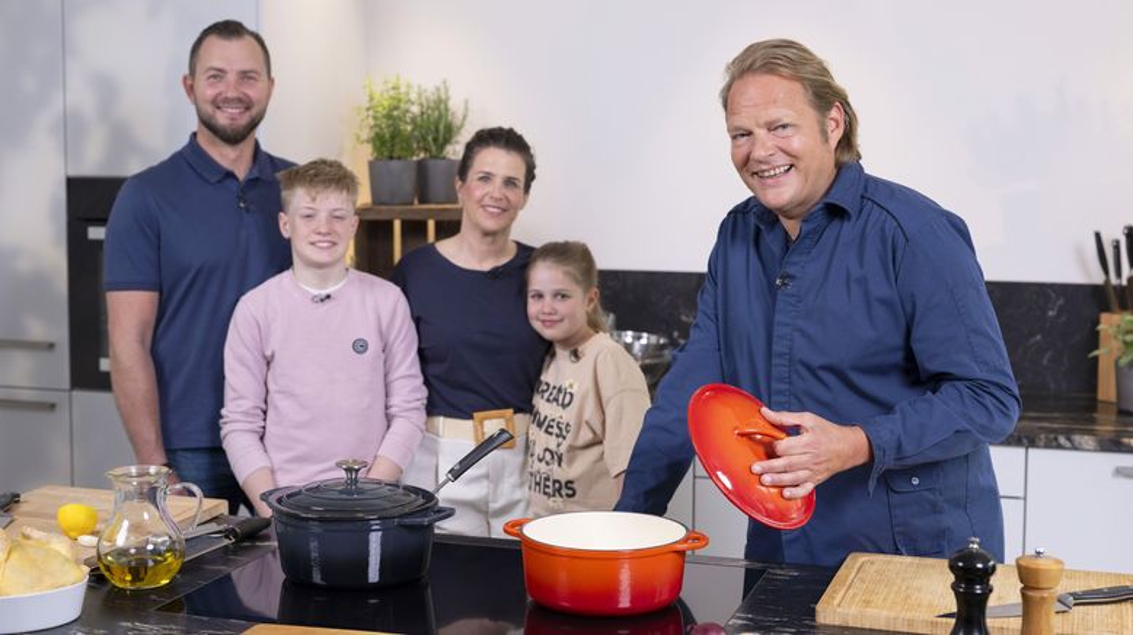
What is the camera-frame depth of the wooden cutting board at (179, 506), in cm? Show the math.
Opposite edges: (16, 504), (226, 514)
True size across the view ≈ 33.3 cm
Apparent size = √((226 − 16)² + (514 − 504)²) = 210 px
Focal length ≈ 1320 px
Depth = focal length × true size ÷ apparent size = 1320 × 33.3 ÷ 210 = 209.3 cm
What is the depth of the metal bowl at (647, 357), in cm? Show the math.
Opposite edges: (611, 332), (653, 390)
True size across the view ≈ 20.3 cm
Apparent size = √((653 − 611)² + (390 − 332)²) = 72 px
Depth = focal length × true size ÷ apparent size = 1320 × 20.3 ÷ 72 = 372.2 cm
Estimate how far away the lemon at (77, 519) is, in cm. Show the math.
Opposite edges: (56, 520), (98, 520)
True size across the view ≈ 6.2 cm
Apparent size = 98 − 56 = 42 px
Depth = focal length × true size ÷ apparent size = 1320 × 6.2 ÷ 42 = 194.9 cm
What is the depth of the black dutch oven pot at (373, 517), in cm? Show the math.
Opposite edges: (266, 492), (510, 440)
True size across the view ≈ 32.2 cm
Apparent size = √((510 − 266)² + (492 − 440)²) = 249 px
Depth = focal length × true size ÷ apparent size = 1320 × 32.2 ÷ 249 = 170.7 cm
